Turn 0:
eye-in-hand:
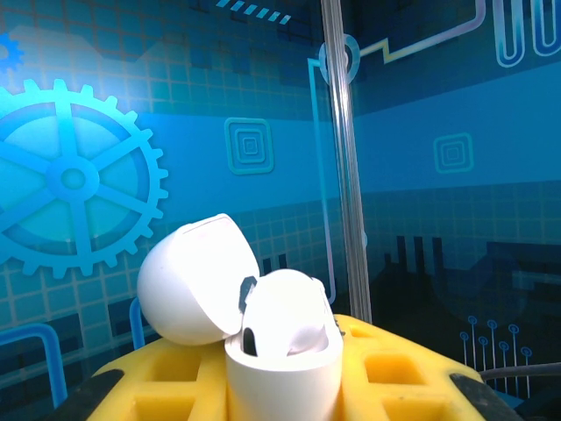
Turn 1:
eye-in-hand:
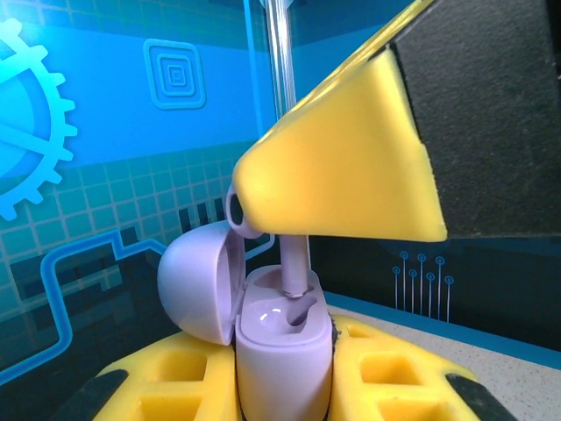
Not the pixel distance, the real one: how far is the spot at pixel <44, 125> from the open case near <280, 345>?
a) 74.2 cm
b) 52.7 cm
b
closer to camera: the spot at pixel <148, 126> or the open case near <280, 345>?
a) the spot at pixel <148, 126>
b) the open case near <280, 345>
b
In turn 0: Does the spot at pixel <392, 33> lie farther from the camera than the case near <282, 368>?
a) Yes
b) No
a
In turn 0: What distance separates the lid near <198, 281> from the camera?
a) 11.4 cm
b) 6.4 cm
b
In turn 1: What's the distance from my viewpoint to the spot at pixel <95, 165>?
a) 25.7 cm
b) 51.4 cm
b
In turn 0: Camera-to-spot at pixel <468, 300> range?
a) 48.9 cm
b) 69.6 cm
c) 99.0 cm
b
